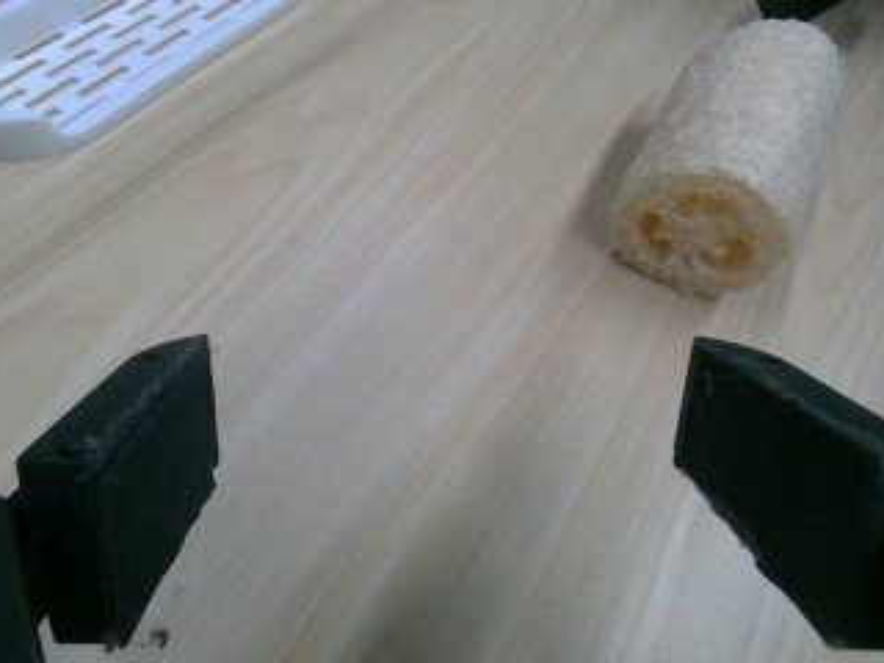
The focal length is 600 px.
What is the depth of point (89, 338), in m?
0.165
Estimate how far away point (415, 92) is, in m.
0.232
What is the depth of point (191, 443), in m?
0.085
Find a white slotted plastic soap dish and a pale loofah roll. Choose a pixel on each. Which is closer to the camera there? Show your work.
White slotted plastic soap dish: at (34, 75), depth ≈ 22.2 cm
Pale loofah roll: at (711, 211), depth ≈ 15.8 cm
Depths: 15.8 < 22.2
Closer to the camera: pale loofah roll
